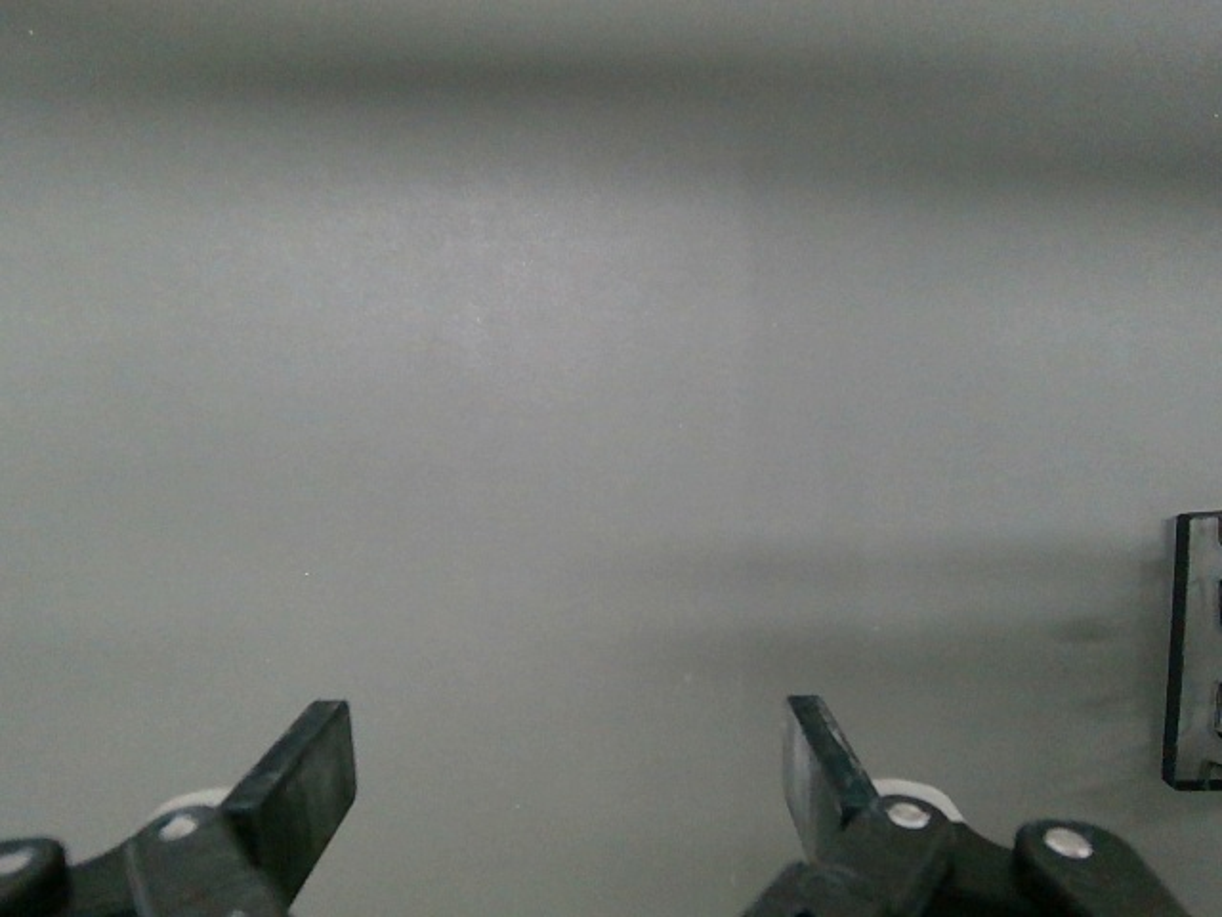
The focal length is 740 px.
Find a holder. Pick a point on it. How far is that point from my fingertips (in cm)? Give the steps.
Where the fingertips would meet: pixel (570, 746), depth ≈ 16.4 cm
Holder: pixel (1194, 652), depth ≈ 58.5 cm
Ahead = object depth - fingertip depth = 58.5 - 16.4 = 42.1 cm
Right of the fingertips ≈ 47.1 cm
Down from the fingertips ≈ 8.6 cm
Distance = √(ahead² + right² + down²) = √(42.1² + 47.1² + 8.6²) = 63.8 cm
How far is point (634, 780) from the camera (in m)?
0.618
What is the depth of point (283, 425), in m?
0.596
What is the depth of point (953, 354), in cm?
57.2
